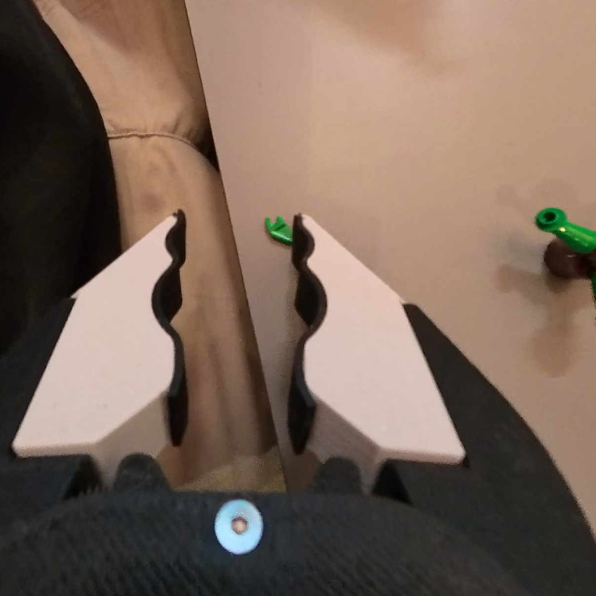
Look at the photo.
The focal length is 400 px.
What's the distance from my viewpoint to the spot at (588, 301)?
Approx. 15.5 cm.
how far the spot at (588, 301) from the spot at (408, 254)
Approx. 6.1 cm.
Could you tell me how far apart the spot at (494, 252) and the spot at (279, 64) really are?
Approx. 10.9 cm.
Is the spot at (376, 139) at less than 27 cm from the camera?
Yes.
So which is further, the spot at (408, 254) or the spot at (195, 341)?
The spot at (195, 341).
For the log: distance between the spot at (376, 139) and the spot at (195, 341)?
Approx. 12.0 cm.
